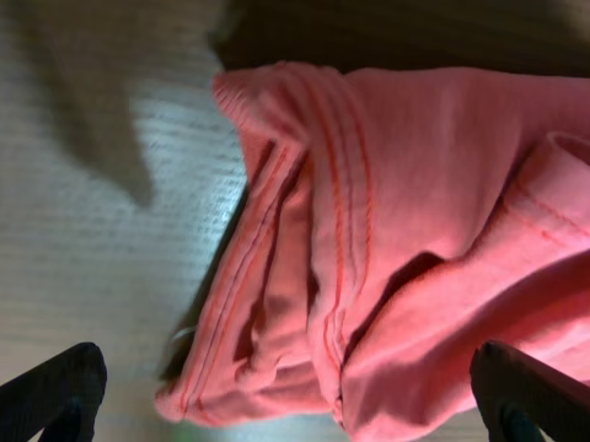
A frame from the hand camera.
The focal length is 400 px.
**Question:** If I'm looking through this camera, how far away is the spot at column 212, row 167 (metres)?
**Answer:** 0.119 metres

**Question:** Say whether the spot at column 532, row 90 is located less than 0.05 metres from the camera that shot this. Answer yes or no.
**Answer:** no

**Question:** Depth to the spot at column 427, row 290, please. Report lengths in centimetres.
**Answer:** 12.5 centimetres

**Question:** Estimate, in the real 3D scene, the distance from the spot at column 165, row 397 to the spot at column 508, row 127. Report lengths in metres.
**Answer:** 0.159 metres

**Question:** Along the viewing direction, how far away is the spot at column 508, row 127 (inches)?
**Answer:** 3.6 inches

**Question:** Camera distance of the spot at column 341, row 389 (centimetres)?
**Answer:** 16.3 centimetres

